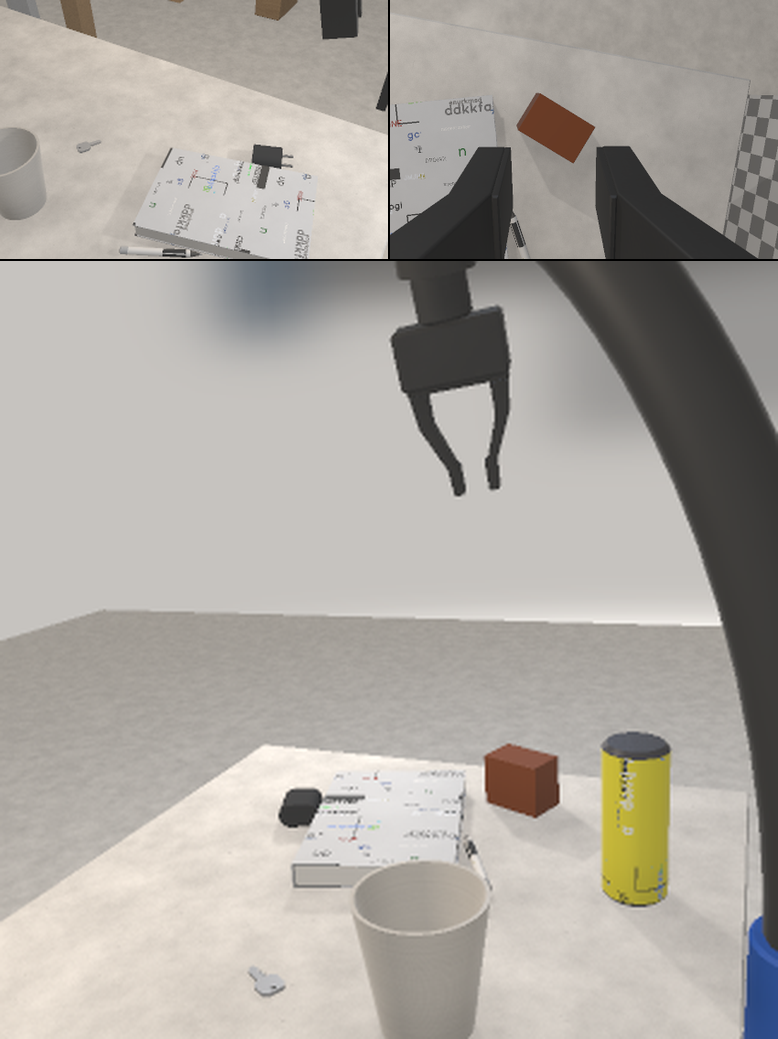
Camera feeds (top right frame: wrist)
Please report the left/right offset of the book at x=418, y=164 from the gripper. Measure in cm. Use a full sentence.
Measured left/right from the fingertips, the book at x=418, y=164 sits 13.5 cm left.
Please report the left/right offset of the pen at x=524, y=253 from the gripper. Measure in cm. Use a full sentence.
Measured left/right from the fingertips, the pen at x=524, y=253 sits 2.8 cm left.
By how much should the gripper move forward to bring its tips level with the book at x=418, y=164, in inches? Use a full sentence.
The forward distance from the fingertips along the gripper's axis to the book at x=418, y=164 is 10.5 in.
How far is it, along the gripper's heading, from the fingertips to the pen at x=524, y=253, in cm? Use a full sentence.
The forward offset of the pen at x=524, y=253 from the gripper's fingertips along the approach axis is 26.6 cm.
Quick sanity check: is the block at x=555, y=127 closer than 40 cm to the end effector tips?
Yep
